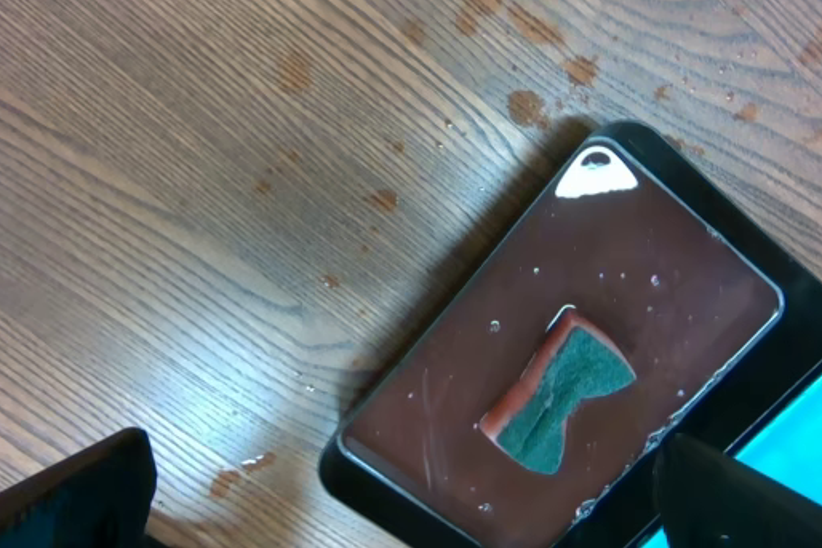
Operator: Which half of the photo, right or left, would you crop off to keep the sponge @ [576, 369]?
[A] right [B] left
Robot: B
Operator: Would turning the camera to the left make the sponge drift toward the edge of the frame?
[A] yes [B] no
Robot: A
